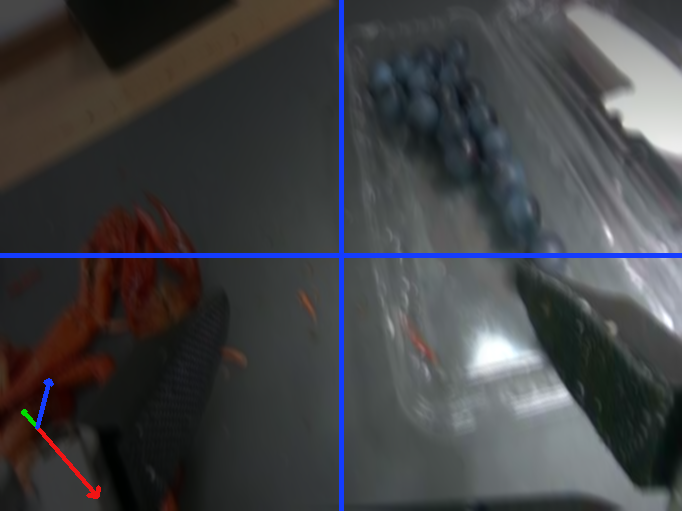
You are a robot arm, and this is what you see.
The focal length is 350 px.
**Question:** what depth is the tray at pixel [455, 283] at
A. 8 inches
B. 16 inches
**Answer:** A. 8 inches

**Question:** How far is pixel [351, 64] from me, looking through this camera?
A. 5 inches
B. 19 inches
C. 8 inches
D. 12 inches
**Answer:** D. 12 inches

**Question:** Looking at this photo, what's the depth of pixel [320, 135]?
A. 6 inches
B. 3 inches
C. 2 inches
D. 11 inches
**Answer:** D. 11 inches

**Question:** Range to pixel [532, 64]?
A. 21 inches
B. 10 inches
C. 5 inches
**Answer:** B. 10 inches

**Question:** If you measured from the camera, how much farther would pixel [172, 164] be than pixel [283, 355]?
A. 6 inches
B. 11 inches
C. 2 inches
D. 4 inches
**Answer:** D. 4 inches

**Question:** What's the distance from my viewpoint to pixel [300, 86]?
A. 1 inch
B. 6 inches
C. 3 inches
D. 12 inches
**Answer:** D. 12 inches

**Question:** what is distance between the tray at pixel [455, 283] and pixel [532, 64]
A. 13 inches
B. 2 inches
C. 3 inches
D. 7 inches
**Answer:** D. 7 inches

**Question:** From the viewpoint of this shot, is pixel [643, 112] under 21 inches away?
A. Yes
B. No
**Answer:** A. Yes

